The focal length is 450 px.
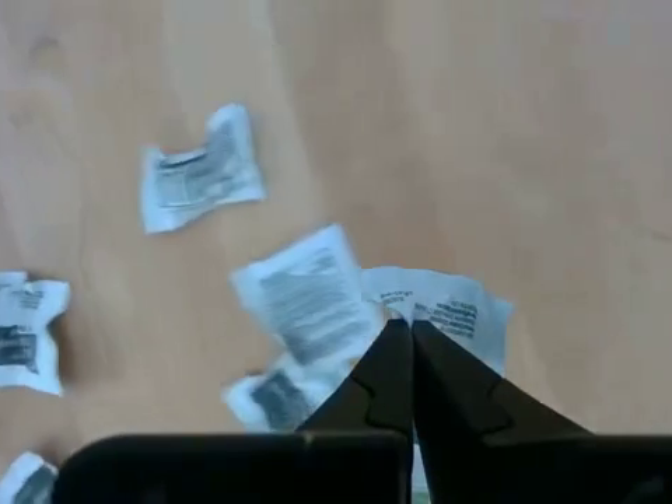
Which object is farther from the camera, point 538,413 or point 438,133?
point 438,133

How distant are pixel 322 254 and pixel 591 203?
111 millimetres

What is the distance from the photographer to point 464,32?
6.96 inches

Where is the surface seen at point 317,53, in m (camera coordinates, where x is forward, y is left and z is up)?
(0.186, 0.007, 0.081)

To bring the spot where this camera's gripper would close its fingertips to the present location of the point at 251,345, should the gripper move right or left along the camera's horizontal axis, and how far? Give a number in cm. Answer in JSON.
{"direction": "left", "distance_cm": 5.4}

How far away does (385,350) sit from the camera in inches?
3.42

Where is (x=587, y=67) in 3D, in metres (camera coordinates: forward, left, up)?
(0.171, -0.098, 0.072)

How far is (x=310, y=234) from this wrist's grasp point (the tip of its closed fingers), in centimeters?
9.1

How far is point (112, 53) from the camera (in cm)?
20.0

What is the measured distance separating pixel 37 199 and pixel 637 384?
10.70 inches

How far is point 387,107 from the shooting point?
0.184 meters

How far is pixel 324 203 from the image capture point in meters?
0.191

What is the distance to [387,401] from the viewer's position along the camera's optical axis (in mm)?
67

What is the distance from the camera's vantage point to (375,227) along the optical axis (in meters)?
0.188

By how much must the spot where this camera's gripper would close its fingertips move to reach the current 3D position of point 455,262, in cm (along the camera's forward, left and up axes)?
(7.7, -3.3, 1.6)

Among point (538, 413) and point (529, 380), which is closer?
point (538, 413)

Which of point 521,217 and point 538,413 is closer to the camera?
point 538,413

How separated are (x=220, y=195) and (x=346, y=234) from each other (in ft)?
0.181

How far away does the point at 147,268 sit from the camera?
20.6 cm

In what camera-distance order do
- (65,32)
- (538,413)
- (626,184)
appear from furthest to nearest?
1. (65,32)
2. (626,184)
3. (538,413)

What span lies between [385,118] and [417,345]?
4.73 inches

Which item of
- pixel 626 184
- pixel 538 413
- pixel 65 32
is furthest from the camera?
pixel 65 32

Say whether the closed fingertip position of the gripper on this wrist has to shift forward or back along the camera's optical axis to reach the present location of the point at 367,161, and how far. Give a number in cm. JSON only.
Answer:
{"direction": "forward", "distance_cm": 7.9}

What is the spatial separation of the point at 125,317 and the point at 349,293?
0.103 metres

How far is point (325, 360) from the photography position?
194 mm

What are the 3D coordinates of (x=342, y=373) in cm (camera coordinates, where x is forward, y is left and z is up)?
(19.4, -0.3, -5.2)

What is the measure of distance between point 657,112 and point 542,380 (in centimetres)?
11.6
